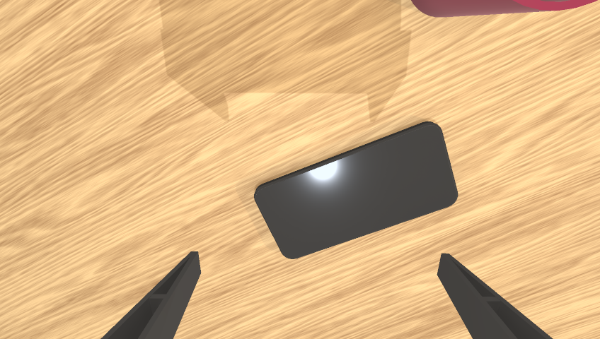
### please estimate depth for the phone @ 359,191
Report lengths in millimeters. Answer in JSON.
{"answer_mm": 241}

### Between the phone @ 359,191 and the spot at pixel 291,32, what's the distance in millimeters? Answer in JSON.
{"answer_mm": 131}

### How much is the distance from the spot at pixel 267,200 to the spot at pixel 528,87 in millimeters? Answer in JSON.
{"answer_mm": 217}

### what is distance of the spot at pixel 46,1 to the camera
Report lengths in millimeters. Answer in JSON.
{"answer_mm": 204}

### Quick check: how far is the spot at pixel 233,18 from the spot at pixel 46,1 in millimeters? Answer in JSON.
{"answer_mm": 129}

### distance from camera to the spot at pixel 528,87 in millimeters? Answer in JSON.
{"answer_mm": 220}

